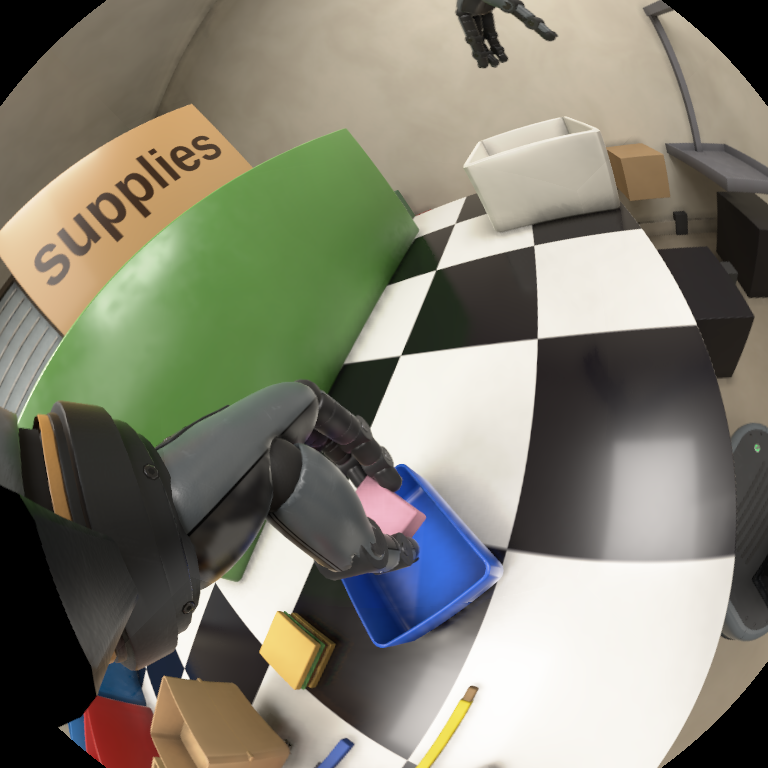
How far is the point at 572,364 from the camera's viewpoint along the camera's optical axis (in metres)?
0.26

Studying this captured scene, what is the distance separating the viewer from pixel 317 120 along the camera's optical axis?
1.20 metres

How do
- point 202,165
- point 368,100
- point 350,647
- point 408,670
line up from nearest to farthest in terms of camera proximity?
point 408,670 → point 350,647 → point 202,165 → point 368,100

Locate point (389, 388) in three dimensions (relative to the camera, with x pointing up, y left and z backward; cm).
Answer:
(-0.6, -0.8, -40.4)

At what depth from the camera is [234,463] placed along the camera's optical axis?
6.2 centimetres

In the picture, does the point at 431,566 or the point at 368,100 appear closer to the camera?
the point at 431,566

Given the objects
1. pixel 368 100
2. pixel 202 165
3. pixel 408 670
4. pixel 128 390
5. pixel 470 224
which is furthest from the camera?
pixel 368 100

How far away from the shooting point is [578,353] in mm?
257

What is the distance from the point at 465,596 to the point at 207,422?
7.39 inches

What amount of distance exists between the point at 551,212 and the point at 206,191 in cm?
69.0

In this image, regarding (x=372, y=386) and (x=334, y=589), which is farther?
(x=372, y=386)

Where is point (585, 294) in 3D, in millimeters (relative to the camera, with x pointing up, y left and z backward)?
(115, -260, -292)

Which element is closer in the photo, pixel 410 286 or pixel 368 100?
pixel 410 286

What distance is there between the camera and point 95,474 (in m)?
0.03

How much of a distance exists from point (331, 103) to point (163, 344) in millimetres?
1802

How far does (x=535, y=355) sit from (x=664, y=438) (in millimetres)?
171

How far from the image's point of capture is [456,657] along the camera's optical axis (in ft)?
0.49

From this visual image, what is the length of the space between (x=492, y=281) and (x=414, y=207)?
153.5 centimetres

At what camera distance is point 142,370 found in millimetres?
258

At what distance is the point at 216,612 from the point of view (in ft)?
1.00

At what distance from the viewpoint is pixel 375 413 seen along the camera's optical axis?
1.277 feet

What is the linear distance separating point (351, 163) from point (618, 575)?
83.6cm

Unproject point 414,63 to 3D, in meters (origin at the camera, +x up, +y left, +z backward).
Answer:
(1.637, -0.156, -0.781)
